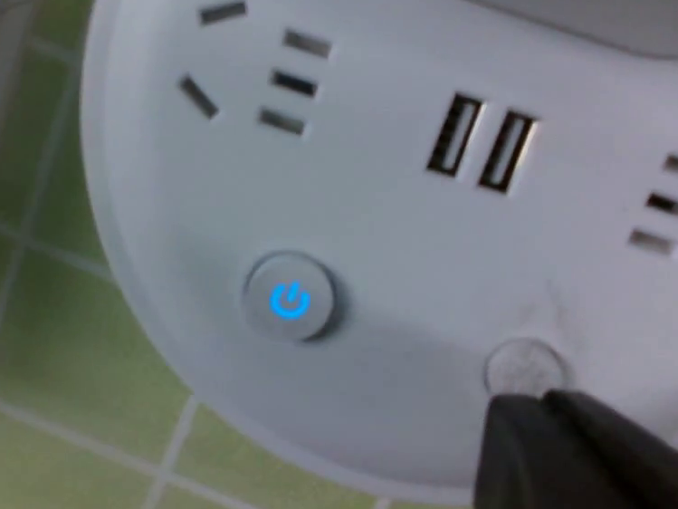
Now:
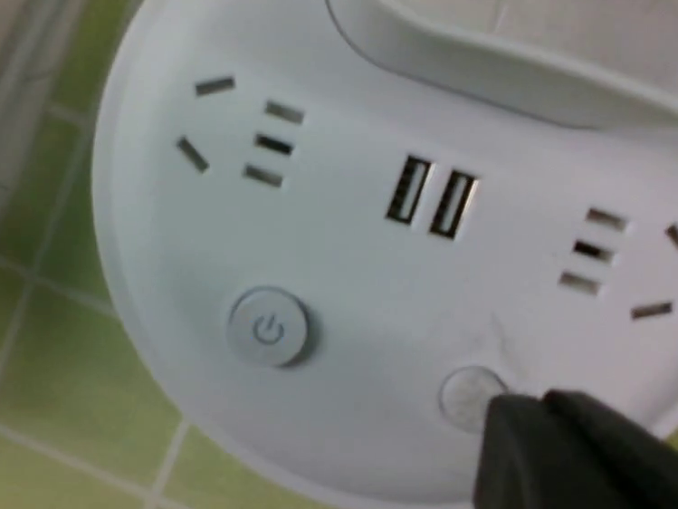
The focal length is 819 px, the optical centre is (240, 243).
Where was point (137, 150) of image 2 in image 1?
[132, 93]
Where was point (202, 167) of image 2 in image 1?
[210, 112]
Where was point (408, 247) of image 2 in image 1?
[451, 204]
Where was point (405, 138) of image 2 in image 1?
[451, 72]
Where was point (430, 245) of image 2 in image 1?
[477, 201]
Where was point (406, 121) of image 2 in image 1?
[454, 51]
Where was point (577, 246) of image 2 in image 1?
[650, 200]
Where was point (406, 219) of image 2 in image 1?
[451, 170]
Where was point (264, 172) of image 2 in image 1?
[283, 117]
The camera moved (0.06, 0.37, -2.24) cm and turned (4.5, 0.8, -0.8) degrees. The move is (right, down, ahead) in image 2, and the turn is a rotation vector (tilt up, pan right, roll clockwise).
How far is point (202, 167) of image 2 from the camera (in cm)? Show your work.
Match in image 1: (210, 112)
Lens distortion: small
Without the rotation = (210, 112) rotated by (-4.5, -0.8, 0.8) degrees = (200, 177)
Parallax in y = 177 - 167 = 10 px
Pixels from centre = 177 - 243 = -66 px
Depth = (focal length · move down - pixels from centre · move ahead) / parallax = (819 · 0.37 - (-66) · (-2.24)) / 10 = (303.03 - 147.84) / 10 = 155.19 / 10 = 15.5 cm
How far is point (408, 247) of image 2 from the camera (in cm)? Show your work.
Match in image 1: (451, 204)
Lens distortion: small
Without the rotation = (451, 204) rotated by (-4.5, -0.8, 0.8) degrees = (439, 271)
Parallax in x = 439 - 408 = 31 px
Pixels from centre = 439 - 240 = 199 px
Depth = (focal length · move right - pixels from centre · move ahead) / parallax = (819 · 0.06 - 199 · (-2.24)) / 31 = (49.14 - (-445.76)) / 31 = 494.9 / 31 = 16.0 cm
